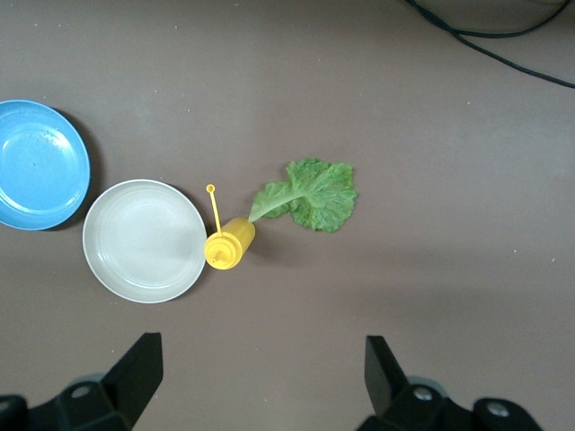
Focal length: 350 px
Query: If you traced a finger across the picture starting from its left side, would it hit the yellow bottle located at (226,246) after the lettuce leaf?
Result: No
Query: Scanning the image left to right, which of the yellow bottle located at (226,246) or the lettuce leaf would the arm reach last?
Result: The lettuce leaf
